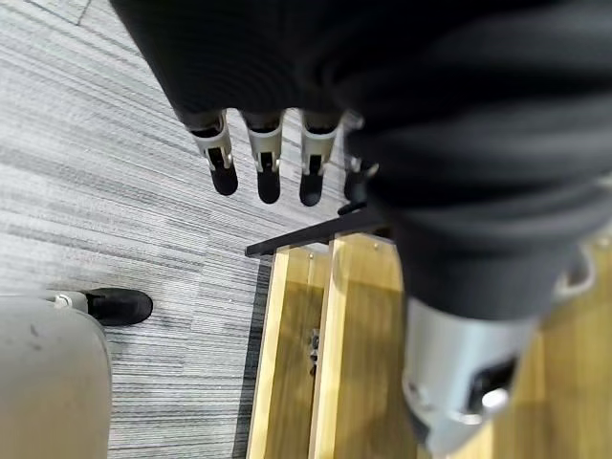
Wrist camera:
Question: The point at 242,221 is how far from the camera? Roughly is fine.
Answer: From where the picture was taken, the point at 242,221 is about 0.69 m away.

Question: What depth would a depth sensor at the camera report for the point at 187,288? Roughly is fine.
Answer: The range from the camera to the point at 187,288 is 0.61 m.

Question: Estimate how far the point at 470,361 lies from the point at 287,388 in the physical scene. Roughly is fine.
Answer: Going straight from the point at 287,388 to the point at 470,361 covers 0.60 m.

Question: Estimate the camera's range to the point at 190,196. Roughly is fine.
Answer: The point at 190,196 lies at roughly 0.63 m from the camera.

